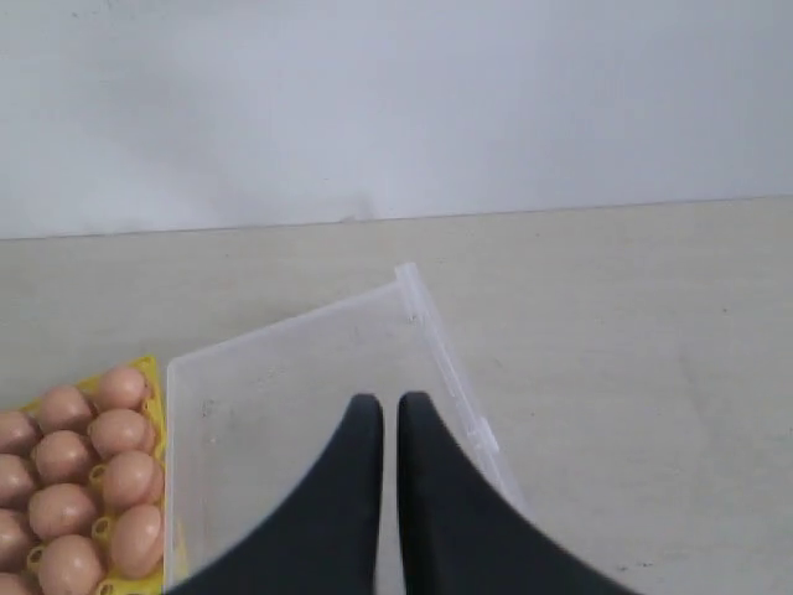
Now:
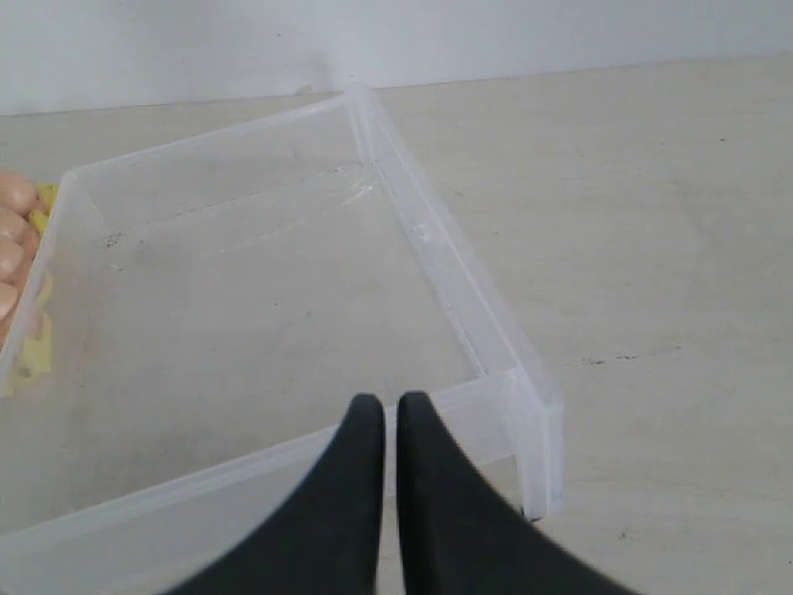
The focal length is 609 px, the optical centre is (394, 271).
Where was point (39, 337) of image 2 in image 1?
[175, 541]
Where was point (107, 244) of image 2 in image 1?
[202, 413]
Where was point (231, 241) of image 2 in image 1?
[307, 413]
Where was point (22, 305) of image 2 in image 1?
[164, 523]
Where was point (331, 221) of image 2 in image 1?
[390, 392]
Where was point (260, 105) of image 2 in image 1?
[310, 237]
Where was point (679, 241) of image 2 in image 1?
[687, 434]
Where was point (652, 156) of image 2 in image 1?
[663, 327]
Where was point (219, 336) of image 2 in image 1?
hidden
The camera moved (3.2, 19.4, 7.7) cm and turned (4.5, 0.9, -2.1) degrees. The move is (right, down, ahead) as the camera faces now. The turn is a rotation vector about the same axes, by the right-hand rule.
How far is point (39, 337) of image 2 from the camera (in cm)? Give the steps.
Same point in image 1: (175, 541)
Lens distortion: small
Without the rotation = (175, 541) rotated by (-4.5, -0.9, 2.1) degrees = (144, 593)
Disparity in y = 593 − 337 = 256 px
Pixels from centre = 593 − 271 = 322 px
Depth = (focal length × move down − pixels from centre × move ahead) / disparity = (609 × 19.4 − 322 × 7.7) / 256 = (11814.6 − 2479.4) / 256 = 9335.2 / 256 = 36.5 cm
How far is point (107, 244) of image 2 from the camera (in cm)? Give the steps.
Same point in image 1: (202, 413)
Lens distortion: small
Without the rotation = (202, 413) rotated by (-4.5, -0.9, 2.1) degrees = (181, 458)
Disparity in y = 458 − 244 = 214 px
Pixels from centre = 458 − 271 = 187 px
Depth = (focal length × move down − pixels from centre × move ahead) / disparity = (609 × 19.4 − 187 × 7.7) / 214 = (11814.6 − 1439.9) / 214 = 10374.7 / 214 = 48.5 cm
